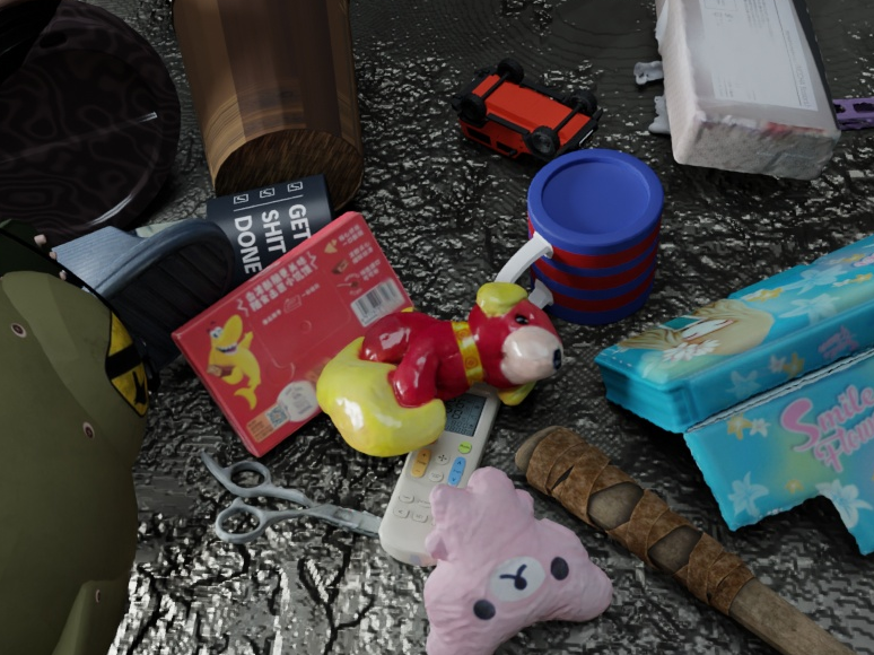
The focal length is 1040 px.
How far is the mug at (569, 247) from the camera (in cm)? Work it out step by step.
Edges: (622, 152), (561, 319)
True size: about 10.6 cm
Size in the image = sqrt((622 - 561)^2 + (319 - 152)^2) = 178 px
Depth = focal length * true size / size in the image = 1040 * 10.6 / 178 = 61.9 cm
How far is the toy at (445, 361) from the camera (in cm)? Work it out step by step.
Edges: (329, 418), (548, 316)
True size: about 13.6 cm
Size in the image = sqrt((548 - 329)^2 + (418 - 316)^2) = 242 px
Depth = focal length * true size / size in the image = 1040 * 13.6 / 242 = 58.4 cm
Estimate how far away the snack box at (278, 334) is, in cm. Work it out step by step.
Edges: (211, 398), (393, 269)
True size: about 13.2 cm
Size in the image = sqrt((393 - 211)^2 + (398 - 269)^2) = 223 px
Depth = focal length * true size / size in the image = 1040 * 13.2 / 223 = 61.6 cm
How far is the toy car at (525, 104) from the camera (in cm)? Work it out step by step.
Edges: (463, 87), (587, 138)
True size: about 9.1 cm
Size in the image = sqrt((587 - 463)^2 + (138 - 87)^2) = 134 px
Depth = focal length * true size / size in the image = 1040 * 9.1 / 134 = 70.6 cm
